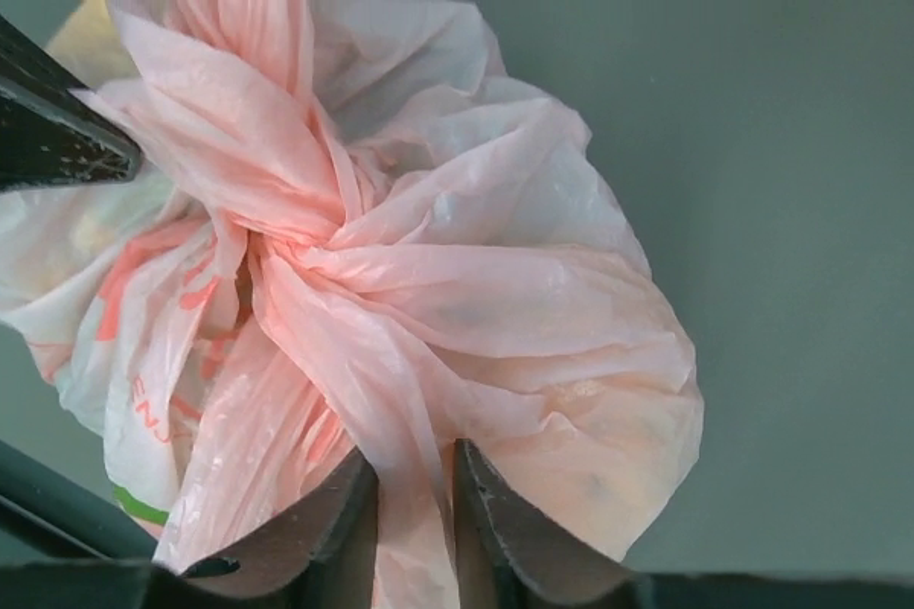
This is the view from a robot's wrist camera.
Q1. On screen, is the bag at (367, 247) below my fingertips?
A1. no

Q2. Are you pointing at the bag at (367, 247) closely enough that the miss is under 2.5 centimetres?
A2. no

